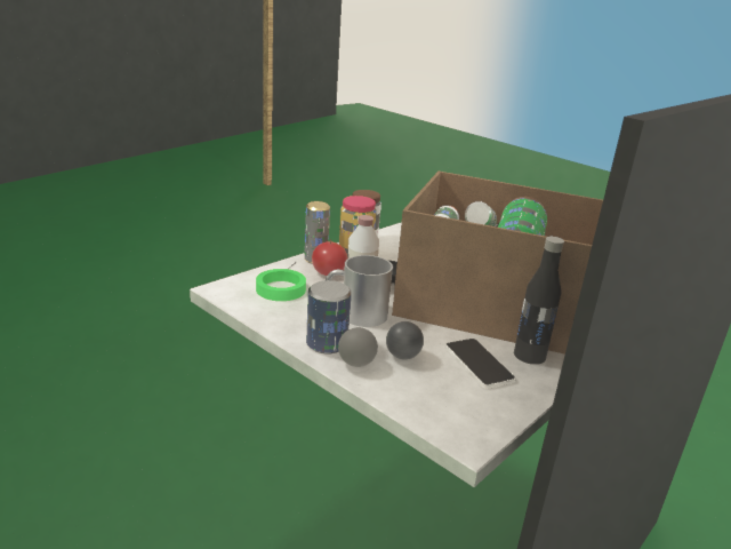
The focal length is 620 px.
[INFO] the bottle seen at x=540, y=307 distance to camera: 105 cm
[INFO] viewer distance to the ball seen at x=404, y=340: 105 cm
[INFO] distance the bottle seen at x=540, y=307 to the ball seen at x=404, y=340: 24 cm
